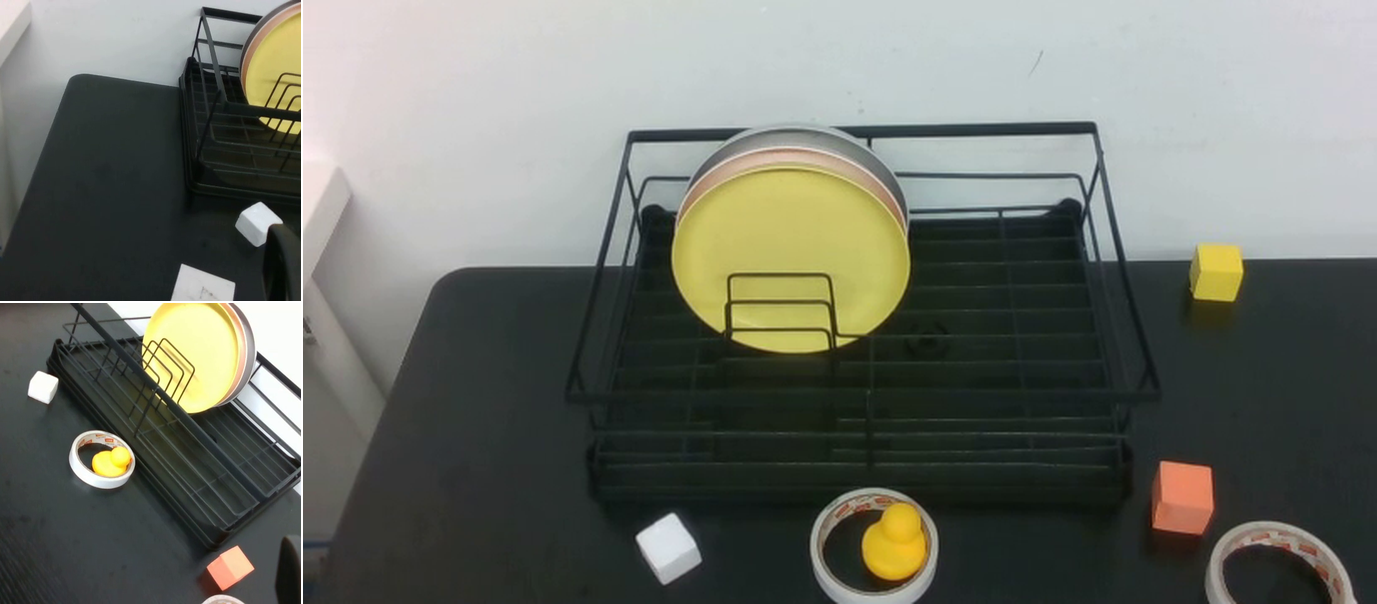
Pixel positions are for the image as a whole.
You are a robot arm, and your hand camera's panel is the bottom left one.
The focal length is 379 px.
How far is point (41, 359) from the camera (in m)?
0.65
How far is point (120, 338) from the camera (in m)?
0.80
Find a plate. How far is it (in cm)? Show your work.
Location: (198, 347)
Edges: (143, 358), (239, 358)
Apparent span = 239 - 143 = 96 px
True span ~ 17.1 cm
Depth = focal length * true span / apparent span = 379 * 17.1 / 96 = 67.5 cm
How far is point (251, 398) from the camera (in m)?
0.78
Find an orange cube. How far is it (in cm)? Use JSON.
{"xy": [229, 567], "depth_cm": 49.1}
